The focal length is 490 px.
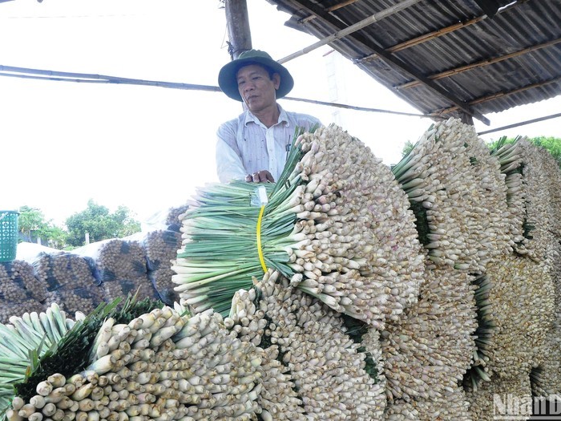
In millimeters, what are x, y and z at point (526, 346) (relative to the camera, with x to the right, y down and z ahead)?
(1400, 777, 2808)

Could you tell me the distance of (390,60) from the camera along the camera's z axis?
5.29 meters

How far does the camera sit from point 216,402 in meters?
1.05

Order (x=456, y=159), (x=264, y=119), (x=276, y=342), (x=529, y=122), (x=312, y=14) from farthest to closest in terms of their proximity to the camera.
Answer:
(x=529, y=122), (x=312, y=14), (x=264, y=119), (x=456, y=159), (x=276, y=342)

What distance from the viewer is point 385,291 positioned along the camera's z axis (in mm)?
1563

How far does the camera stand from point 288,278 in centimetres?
153

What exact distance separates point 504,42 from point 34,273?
463 centimetres

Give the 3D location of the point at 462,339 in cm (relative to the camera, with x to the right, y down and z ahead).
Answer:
(80, 57, 215)

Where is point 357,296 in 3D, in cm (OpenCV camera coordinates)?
(23, 26, 149)

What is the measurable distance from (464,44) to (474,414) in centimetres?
375

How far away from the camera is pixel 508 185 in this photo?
2.94 m

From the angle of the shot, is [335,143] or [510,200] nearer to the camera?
[335,143]

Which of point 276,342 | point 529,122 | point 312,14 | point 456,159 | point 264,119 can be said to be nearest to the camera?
point 276,342

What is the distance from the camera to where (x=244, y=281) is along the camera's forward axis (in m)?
1.58

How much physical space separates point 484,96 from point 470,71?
0.57 m

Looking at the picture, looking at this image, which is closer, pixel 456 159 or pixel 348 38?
pixel 456 159

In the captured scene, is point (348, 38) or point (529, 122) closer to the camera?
point (348, 38)

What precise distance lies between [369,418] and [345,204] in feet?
2.21

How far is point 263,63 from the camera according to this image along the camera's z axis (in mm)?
2688

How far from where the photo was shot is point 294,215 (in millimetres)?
1511

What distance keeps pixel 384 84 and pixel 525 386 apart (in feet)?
13.1

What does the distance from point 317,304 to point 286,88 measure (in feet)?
6.16

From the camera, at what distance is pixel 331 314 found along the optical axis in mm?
1587
